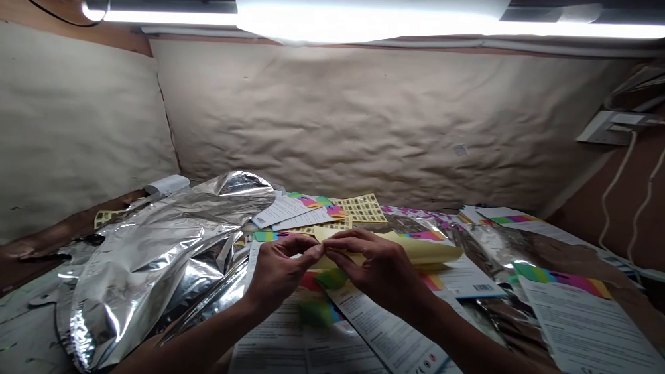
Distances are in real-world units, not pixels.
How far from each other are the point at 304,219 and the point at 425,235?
31.6 centimetres

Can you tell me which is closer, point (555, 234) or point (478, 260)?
point (478, 260)

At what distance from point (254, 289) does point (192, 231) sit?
318 millimetres

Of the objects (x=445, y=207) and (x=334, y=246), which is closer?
(x=334, y=246)

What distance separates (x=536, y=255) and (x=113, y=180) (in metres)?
1.02

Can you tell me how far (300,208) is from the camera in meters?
0.58

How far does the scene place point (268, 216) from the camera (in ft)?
1.74

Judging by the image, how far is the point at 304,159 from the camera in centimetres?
63.6

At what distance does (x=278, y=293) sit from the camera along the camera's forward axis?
0.831 ft

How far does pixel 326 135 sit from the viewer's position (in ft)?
1.93

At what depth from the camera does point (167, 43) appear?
0.43 meters

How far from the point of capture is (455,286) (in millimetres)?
433

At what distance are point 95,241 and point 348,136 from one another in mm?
686

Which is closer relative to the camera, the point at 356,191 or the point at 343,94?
the point at 343,94

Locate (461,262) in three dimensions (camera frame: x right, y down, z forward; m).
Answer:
(0.268, 0.209, 0.496)

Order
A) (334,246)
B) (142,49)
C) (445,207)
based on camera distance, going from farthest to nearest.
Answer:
(445,207)
(142,49)
(334,246)

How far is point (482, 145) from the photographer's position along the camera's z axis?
1.938 feet

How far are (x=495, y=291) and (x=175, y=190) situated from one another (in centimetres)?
82.2

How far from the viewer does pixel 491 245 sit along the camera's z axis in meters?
0.57

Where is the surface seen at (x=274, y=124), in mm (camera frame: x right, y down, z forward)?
(-170, -241, 570)

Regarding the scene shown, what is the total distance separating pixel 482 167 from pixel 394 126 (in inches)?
11.59

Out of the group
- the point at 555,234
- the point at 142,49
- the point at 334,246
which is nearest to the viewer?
the point at 334,246

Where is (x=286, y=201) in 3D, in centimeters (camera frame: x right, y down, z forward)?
(-14.1, 5.8, 61.7)
